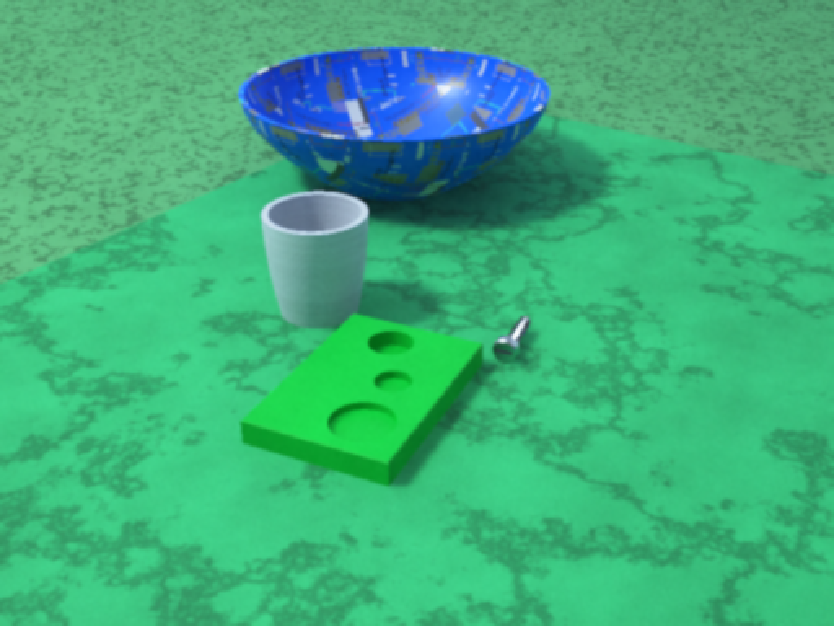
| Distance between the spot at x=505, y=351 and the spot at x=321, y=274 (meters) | 0.088 m |
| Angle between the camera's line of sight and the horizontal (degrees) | 29° |
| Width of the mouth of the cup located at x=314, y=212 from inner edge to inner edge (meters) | 0.042 m |
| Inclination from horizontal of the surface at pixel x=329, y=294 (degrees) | 82° |
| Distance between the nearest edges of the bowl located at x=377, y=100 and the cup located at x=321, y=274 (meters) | 0.060 m |
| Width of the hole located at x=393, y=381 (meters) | 0.016 m |
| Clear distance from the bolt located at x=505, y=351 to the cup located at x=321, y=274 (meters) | 0.070 m |
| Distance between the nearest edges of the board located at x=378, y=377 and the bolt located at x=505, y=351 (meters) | 0.005 m |
